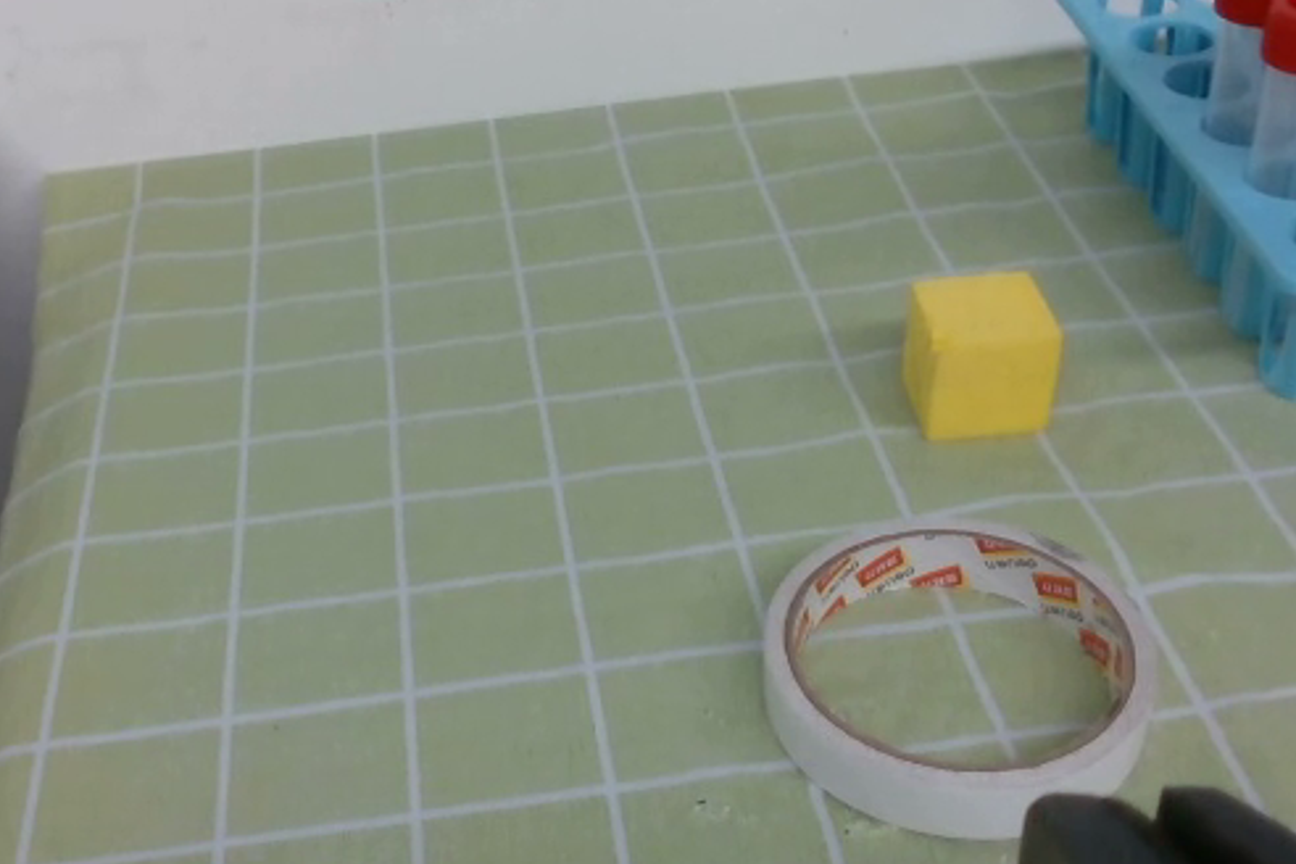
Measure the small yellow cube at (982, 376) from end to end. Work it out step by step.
True span ≈ 5.1 cm
Opposite edges: (982, 275), (982, 435)
Span in pixels = 435 − 275 = 160 px
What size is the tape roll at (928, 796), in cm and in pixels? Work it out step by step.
True span ≈ 9.5 cm
Opposite edges: (765, 664), (1153, 694)
Span in pixels = √((1153 − 765)² + (694 − 664)²) = 389 px
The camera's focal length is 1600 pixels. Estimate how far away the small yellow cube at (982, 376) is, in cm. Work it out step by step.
Depth = focal length × true span / span in pixels = 1600 × 5.1 / 160 = 51.0 cm
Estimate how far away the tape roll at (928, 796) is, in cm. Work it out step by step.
Depth = focal length × true span / span in pixels = 1600 × 9.5 / 389 = 39.1 cm
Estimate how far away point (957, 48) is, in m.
0.717
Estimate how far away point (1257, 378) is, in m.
0.524
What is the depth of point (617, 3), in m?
0.690
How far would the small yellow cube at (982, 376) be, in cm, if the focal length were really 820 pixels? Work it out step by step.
Depth = focal length × true span / span in pixels = 820 × 5.1 / 160 = 26.1 cm
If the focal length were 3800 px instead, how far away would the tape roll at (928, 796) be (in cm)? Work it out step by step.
Depth = focal length × true span / span in pixels = 3800 × 9.5 / 389 = 92.8 cm
